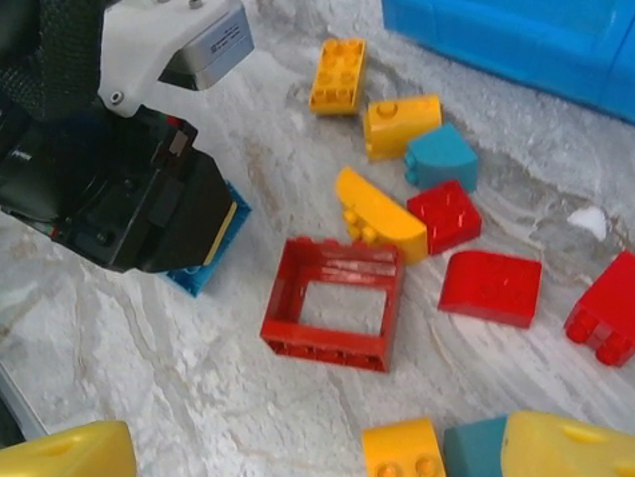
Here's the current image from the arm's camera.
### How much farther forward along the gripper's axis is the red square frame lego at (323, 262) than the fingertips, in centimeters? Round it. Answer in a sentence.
The forward offset of the red square frame lego at (323, 262) from the gripper's fingertips along the gripper's pointing direction is 20 cm.

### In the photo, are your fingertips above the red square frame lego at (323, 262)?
No.

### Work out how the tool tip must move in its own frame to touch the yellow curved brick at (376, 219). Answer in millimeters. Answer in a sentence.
The fingertips will meet the yellow curved brick at (376, 219) after a gripper-frame move of 35 mm to the right, 37 mm down and 191 mm forward.

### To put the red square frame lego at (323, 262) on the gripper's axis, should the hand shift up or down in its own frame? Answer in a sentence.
For pointing at the red square frame lego at (323, 262), the required vertical shift in the gripper's frame is down.

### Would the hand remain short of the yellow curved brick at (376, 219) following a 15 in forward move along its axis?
No

